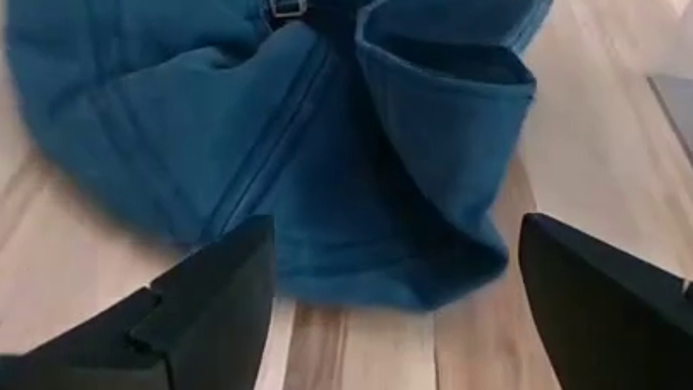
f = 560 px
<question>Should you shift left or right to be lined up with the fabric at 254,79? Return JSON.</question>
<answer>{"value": "left"}</answer>
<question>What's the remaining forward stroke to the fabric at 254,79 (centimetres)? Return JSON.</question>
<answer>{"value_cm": 8.9}</answer>
